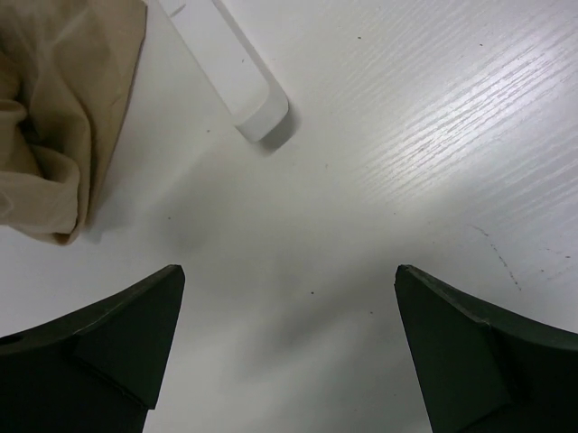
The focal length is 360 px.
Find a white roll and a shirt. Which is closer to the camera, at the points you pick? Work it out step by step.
White roll: at (245, 81), depth ~ 19.4 cm
Shirt: at (63, 108), depth ~ 26.9 cm
Comparison: 19.4 < 26.9
Answer: white roll
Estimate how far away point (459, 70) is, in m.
0.170
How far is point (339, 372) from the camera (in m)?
0.210
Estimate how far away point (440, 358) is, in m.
0.106
